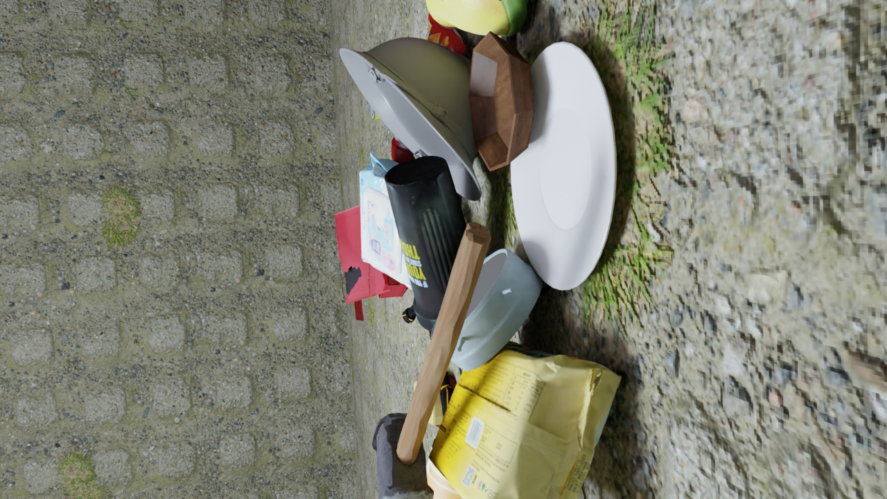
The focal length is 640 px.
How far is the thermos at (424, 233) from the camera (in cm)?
73.8
